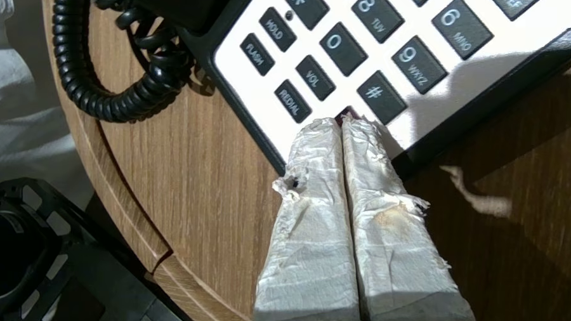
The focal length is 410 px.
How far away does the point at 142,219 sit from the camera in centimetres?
23.5

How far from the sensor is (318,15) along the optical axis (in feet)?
0.44

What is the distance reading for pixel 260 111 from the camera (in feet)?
0.52

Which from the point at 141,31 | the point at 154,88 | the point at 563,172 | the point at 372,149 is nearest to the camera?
the point at 372,149

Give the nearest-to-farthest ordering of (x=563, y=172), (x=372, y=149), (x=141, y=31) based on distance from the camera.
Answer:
1. (x=372, y=149)
2. (x=563, y=172)
3. (x=141, y=31)

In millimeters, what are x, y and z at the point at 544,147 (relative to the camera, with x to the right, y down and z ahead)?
(93, -5, 142)

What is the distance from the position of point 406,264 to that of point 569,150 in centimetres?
10.0

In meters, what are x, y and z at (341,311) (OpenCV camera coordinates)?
(0.010, 0.026, 0.070)

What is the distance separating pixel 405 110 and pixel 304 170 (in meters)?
0.04

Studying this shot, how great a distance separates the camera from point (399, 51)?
12.1 centimetres

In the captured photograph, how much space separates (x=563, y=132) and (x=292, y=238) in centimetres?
11.4

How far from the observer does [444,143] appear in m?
0.12

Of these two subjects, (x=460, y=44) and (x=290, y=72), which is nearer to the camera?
(x=460, y=44)

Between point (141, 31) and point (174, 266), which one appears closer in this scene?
point (141, 31)

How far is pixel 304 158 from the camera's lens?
105 mm

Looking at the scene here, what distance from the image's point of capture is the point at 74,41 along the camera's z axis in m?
0.24

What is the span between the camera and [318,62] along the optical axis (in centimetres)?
13.8

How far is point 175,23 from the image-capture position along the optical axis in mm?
158

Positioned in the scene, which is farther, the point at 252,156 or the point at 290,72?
the point at 252,156

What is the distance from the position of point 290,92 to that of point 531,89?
0.250 ft

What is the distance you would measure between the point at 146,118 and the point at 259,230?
8.9 cm

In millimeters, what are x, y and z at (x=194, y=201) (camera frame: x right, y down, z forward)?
(-48, 22, 221)

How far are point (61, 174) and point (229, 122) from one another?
1.532ft
